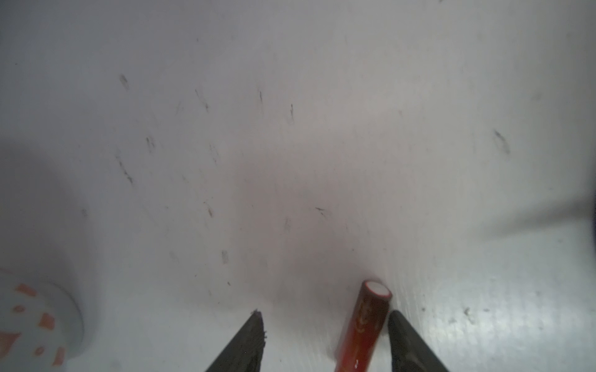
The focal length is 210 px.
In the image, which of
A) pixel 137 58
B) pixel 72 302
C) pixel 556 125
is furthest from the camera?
pixel 72 302

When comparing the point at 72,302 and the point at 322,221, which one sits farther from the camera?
the point at 72,302

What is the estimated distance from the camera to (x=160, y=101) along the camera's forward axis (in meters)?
0.115

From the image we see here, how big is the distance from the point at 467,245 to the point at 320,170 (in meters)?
0.068

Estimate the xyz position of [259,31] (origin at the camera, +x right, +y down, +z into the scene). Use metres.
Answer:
(-0.023, -0.072, 0.098)

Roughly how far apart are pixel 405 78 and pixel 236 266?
0.386 ft

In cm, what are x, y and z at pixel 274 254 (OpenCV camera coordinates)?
(-1.7, 3.0, 10.8)

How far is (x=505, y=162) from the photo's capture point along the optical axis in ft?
0.263

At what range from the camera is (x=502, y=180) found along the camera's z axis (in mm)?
81

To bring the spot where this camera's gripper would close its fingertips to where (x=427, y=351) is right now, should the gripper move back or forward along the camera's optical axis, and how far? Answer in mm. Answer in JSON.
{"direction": "back", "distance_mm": 28}

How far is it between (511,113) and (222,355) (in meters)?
0.129

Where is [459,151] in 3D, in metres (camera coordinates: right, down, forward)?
(0.061, -0.016, 0.084)

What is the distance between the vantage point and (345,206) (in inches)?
3.84

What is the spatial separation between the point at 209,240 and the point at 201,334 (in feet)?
0.182

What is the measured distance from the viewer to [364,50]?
0.291 ft

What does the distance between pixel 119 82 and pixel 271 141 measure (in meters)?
0.099

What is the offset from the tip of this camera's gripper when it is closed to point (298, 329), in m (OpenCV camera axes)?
(-0.005, 0.017, 0.015)

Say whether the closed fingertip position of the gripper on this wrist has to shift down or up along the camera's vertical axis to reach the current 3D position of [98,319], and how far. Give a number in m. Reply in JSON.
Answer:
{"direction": "down", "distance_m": 0.028}

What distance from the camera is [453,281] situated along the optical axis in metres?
0.090

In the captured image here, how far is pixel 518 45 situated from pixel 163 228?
0.182 meters

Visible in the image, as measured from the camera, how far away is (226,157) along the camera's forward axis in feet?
0.359

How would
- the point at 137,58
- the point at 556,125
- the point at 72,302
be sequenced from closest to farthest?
1. the point at 556,125
2. the point at 137,58
3. the point at 72,302

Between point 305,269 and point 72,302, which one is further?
point 72,302

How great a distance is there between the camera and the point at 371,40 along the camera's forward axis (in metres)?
0.088

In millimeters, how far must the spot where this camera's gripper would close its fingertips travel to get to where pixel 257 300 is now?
33

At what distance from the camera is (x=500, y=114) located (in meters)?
0.079
